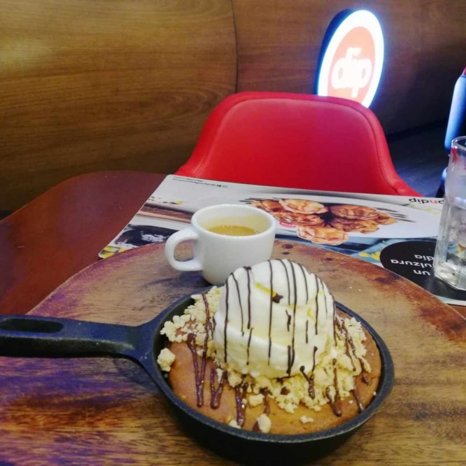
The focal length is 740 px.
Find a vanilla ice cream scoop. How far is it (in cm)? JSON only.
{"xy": [273, 320], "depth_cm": 41.8}
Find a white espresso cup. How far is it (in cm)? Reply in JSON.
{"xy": [221, 245], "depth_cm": 51.4}
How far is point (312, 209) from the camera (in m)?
0.667
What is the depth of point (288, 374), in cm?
41.4
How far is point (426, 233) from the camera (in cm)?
61.8
